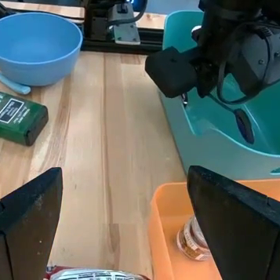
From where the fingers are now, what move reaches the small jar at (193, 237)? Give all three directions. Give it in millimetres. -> right: 75; down: 126; forward: 105
